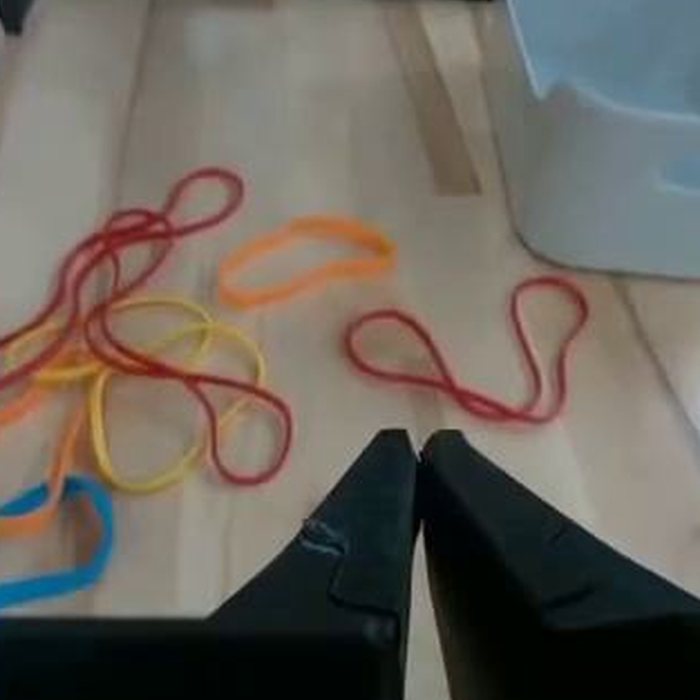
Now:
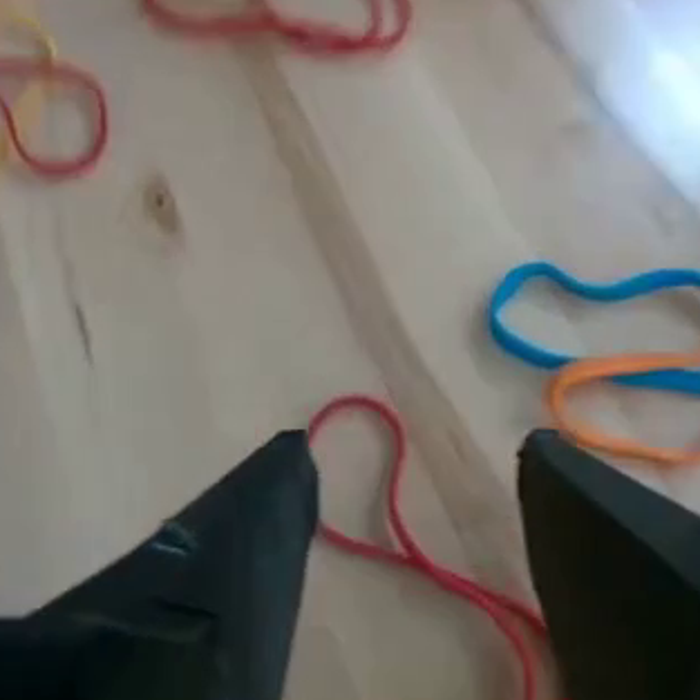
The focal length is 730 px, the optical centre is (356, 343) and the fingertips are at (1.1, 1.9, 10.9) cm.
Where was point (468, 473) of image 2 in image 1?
out of view
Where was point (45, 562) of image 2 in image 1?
out of view
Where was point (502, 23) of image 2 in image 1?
[652, 422]
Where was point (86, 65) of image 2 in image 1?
[282, 394]
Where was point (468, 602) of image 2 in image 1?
out of view
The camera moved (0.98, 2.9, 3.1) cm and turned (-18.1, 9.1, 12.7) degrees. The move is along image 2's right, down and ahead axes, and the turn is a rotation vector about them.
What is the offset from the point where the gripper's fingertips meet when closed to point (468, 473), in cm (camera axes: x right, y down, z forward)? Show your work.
Same point in image 1: out of view, so can't triangulate
Depth ≈ 17.3 cm
Right of the camera = (x - centre x) · depth / focal length = (468 - 356) · 17.3 / 730 = 2.7 cm
Down from the camera = (y - centre y) · depth / focal length = (473 - 343) · 17.3 / 730 = 3.1 cm
From the fingertips = (right, down, depth) - fingertips = (2.7, 3.1, 17.3) - (1.1, 1.9, 10.9) = (1.6, 1.2, 6.4) cm
Is that point where the fingertips would close? no
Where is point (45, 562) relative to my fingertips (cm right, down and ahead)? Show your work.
Same point in image 1: out of view, so can't triangulate
Depth ≈ 15.2 cm
Right of the camera = (x - centre x) · depth / focal length = (45 - 356) · 15.2 / 730 = -6.5 cm
Down from the camera = (y - centre y) · depth / focal length = (562 - 343) · 15.2 / 730 = 4.6 cm
From the fingertips = (right, down, depth) - fingertips = (-6.5, 4.6, 15.2) - (1.1, 1.9, 10.9) = (-7.6, 2.7, 4.3) cm
Is that point where the fingertips would close? no
